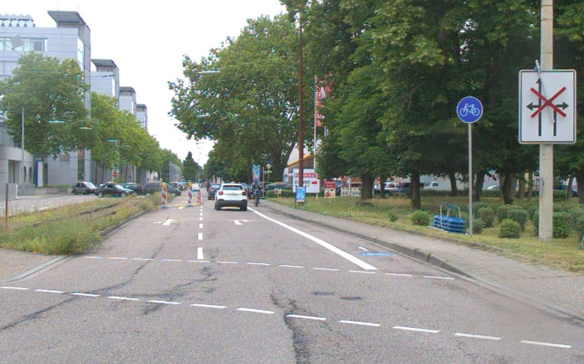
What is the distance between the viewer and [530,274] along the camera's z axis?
1290 centimetres

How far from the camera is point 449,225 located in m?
22.5

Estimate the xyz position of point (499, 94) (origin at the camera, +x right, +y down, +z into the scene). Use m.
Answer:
(10.86, -4.33, 41.91)

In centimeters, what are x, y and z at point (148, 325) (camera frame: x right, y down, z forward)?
(-149, 141, 826)

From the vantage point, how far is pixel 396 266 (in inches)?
558

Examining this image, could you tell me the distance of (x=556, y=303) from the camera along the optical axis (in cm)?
1034

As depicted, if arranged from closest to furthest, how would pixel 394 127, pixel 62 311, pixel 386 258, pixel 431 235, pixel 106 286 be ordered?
pixel 62 311 → pixel 106 286 → pixel 386 258 → pixel 431 235 → pixel 394 127

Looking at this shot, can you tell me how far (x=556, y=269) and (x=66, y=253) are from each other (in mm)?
9728

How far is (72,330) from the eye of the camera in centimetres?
796

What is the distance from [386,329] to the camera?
823 centimetres

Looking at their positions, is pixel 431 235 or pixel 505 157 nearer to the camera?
pixel 431 235

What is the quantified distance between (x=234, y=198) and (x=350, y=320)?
37.1 meters

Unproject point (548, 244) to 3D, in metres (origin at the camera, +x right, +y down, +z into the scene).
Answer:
(4.98, 1.17, 15.56)

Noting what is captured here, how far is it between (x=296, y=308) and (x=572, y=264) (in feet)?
21.0

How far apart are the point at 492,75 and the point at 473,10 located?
4012 mm

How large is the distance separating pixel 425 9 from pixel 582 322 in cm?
3123

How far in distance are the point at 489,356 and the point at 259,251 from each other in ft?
32.0

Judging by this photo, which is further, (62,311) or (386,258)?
(386,258)

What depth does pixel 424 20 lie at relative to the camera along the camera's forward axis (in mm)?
40608

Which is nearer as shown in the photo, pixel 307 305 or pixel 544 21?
pixel 307 305

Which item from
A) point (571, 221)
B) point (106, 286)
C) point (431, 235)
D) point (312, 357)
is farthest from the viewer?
point (571, 221)

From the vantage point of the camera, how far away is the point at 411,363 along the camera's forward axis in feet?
22.1

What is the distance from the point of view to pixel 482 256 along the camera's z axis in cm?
1501
